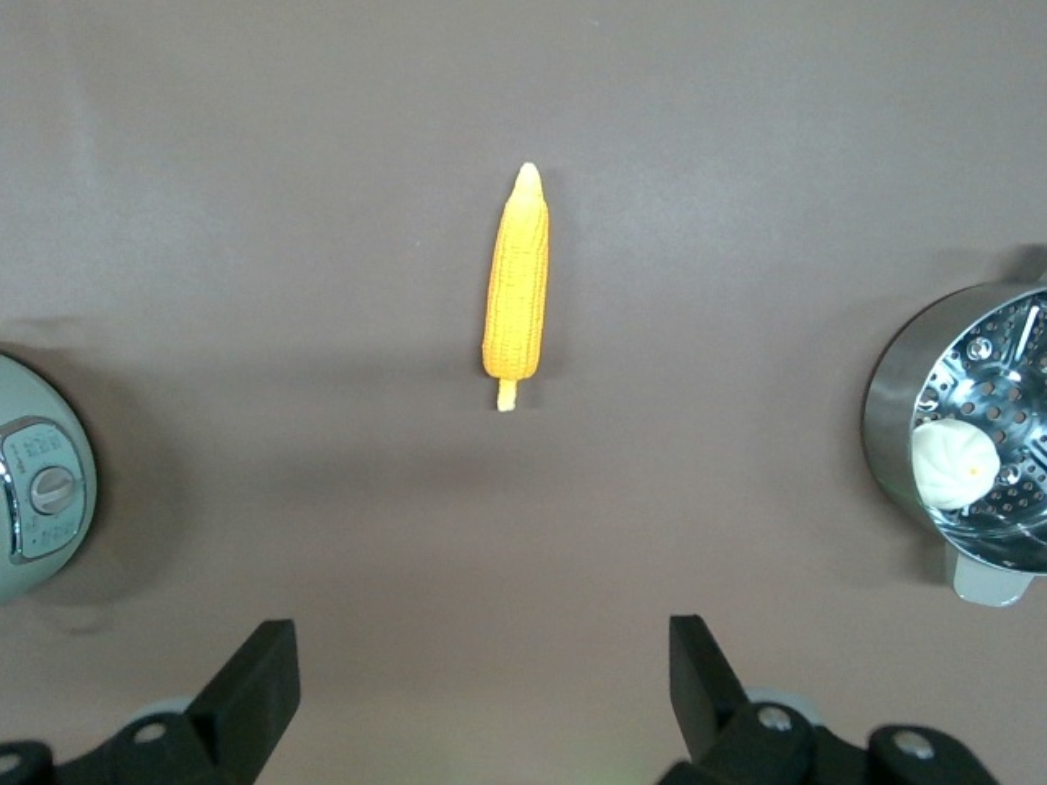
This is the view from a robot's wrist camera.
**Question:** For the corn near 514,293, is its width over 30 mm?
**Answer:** Yes.

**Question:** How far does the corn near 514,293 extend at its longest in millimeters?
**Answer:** I'd put the corn near 514,293 at 208 mm.

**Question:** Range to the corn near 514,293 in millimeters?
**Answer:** Looks like 520 mm.

